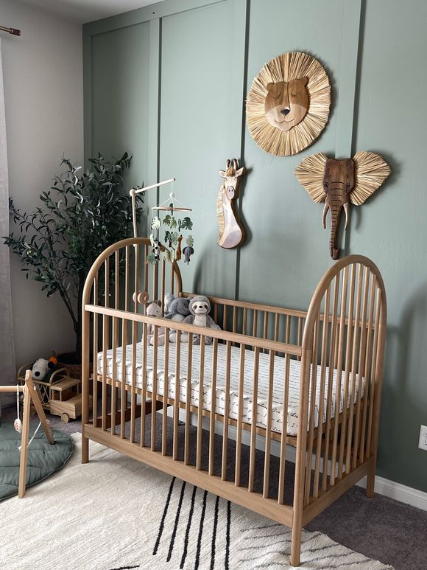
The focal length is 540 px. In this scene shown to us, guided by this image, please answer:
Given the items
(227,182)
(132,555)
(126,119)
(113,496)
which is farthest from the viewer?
(126,119)

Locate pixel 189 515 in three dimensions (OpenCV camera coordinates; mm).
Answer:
(-95, 916, 2137)

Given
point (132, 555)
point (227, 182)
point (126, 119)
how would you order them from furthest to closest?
1. point (126, 119)
2. point (227, 182)
3. point (132, 555)

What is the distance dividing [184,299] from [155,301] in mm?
181

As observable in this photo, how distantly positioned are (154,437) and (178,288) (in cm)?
94

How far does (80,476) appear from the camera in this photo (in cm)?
245

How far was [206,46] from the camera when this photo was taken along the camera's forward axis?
2876 mm

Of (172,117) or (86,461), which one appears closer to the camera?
(86,461)

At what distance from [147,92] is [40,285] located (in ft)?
4.56

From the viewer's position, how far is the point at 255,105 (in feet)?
8.72

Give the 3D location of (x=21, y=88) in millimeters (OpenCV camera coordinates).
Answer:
(-1152, -1181, 3246)

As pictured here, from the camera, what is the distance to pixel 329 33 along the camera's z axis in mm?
2402

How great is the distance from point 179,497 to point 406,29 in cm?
216

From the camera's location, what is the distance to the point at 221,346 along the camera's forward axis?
8.90ft

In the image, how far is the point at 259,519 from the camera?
212 cm

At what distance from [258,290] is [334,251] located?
19.8 inches

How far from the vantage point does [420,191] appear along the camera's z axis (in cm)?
219

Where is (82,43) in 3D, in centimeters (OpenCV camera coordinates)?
(-85, -158, 353)

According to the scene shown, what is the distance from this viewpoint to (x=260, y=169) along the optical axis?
2.69 m

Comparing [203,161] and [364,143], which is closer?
[364,143]

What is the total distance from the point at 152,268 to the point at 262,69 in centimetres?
129

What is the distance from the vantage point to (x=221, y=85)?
9.30 ft
